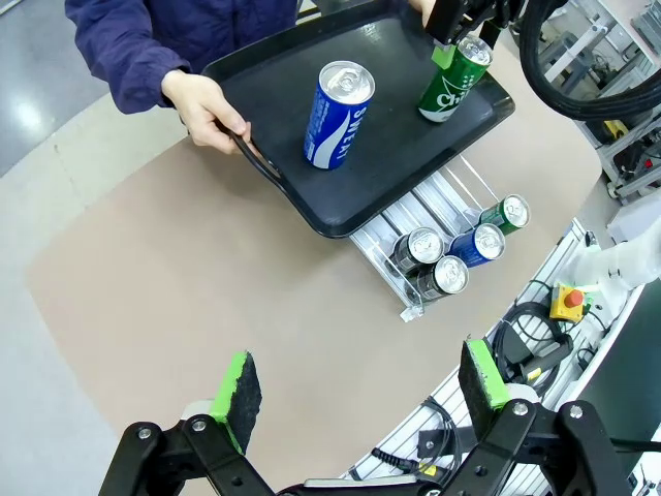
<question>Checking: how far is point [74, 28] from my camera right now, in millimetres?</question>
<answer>1590 millimetres</answer>
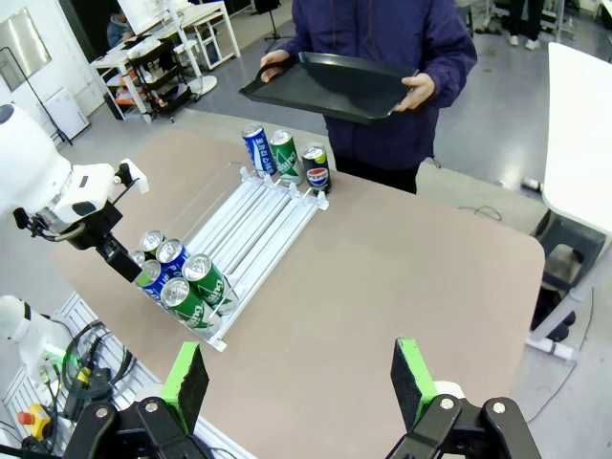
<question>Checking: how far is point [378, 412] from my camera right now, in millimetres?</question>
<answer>484 millimetres</answer>
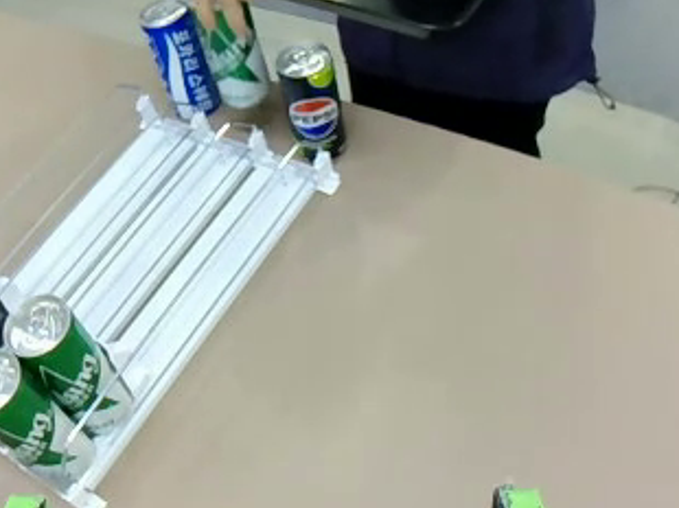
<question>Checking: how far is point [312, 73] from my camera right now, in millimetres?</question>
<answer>688 millimetres</answer>
